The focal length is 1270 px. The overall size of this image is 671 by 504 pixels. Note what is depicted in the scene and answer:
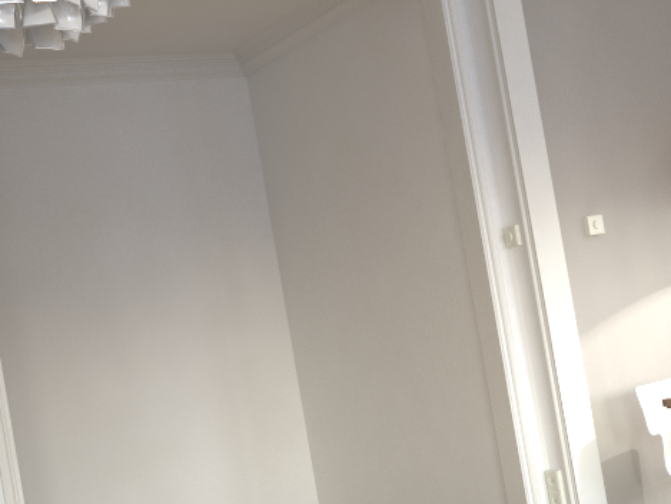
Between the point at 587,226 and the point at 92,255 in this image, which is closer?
the point at 587,226

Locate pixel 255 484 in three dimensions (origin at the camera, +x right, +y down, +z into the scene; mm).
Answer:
(-425, 1240, 6780)

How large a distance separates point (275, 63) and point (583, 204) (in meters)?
2.01

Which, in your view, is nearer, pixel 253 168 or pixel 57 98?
pixel 57 98

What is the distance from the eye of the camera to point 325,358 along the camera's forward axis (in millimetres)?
6652

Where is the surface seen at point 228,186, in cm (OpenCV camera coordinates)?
(-57, -35, 693)

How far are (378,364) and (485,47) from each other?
5.56ft

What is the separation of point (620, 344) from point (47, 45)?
13.2 ft

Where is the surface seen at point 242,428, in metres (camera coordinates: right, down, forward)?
(-0.49, 0.94, 6.79)

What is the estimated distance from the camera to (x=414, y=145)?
565 cm

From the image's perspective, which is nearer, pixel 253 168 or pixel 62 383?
pixel 62 383

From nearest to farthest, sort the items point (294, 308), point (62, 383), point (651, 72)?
point (651, 72)
point (62, 383)
point (294, 308)

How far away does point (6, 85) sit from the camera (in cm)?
645

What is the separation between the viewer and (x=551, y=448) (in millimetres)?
5238

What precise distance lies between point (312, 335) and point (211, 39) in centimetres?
162

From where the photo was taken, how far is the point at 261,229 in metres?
6.99

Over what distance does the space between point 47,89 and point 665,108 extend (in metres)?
3.06

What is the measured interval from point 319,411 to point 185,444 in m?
0.72

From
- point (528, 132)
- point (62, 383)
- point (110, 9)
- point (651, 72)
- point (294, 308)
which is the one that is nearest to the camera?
point (110, 9)

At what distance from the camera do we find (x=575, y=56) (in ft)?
18.4

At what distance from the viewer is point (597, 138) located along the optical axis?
5.62 m

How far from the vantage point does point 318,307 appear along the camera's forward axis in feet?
21.8

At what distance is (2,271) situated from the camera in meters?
6.32
